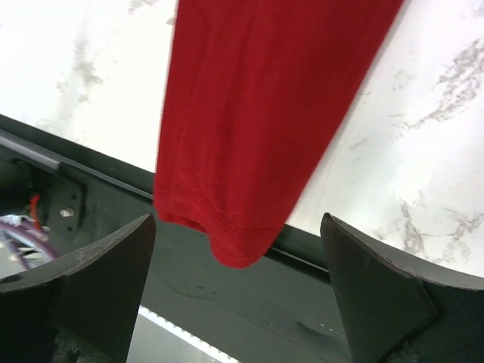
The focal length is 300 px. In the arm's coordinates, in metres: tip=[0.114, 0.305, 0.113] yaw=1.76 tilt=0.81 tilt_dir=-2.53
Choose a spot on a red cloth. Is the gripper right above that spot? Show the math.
Red cloth: pixel (266, 76)
Where the gripper would land: (284, 193)
Offset right in the image ≈ -0.014 m
Offset up in the image ≈ 0.089 m
Image right, in the arm's axes = (cos(yaw), sin(yaw)) = (cos(1.76), sin(1.76)) = (-0.188, 0.982)
Image up, in the arm's axes = (-sin(yaw), cos(yaw)) = (-0.982, -0.188)
Move = offset right × image right + offset up × image up = -0.014 × (-0.188, 0.982) + 0.089 × (-0.982, -0.188) = (-0.085, -0.030) m
New position = tip + move = (0.114, 0.305) + (-0.085, -0.030) = (0.029, 0.275) m
Length of the move = √((-0.085)² + (-0.030)²) = 0.090 m
Lined up (within 0.02 m)? 0.090 ≥ 0.02, so no
